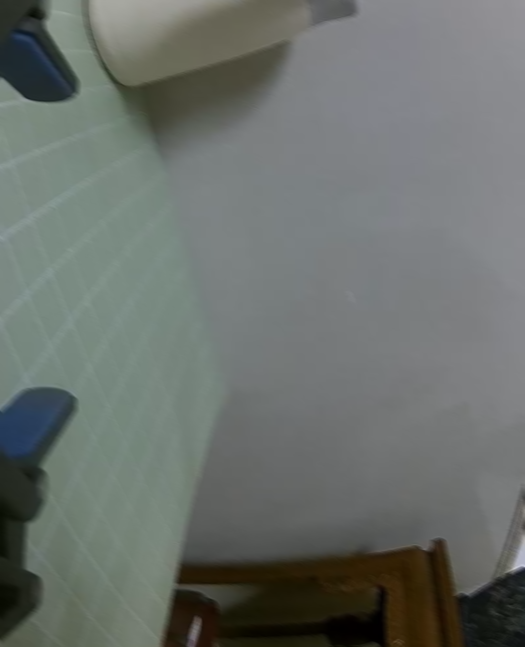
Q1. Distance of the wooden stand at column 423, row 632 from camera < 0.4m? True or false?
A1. false

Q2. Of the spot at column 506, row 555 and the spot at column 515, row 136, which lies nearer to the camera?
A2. the spot at column 515, row 136

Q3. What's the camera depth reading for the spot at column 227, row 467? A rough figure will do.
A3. 0.81m

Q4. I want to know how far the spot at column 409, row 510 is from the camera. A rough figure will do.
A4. 0.87m

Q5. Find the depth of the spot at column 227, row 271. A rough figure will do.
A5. 0.65m

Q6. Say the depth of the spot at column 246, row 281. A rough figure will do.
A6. 0.66m

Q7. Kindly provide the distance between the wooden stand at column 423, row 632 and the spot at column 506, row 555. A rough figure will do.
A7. 0.47m

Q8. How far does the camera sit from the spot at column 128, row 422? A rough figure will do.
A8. 0.38m

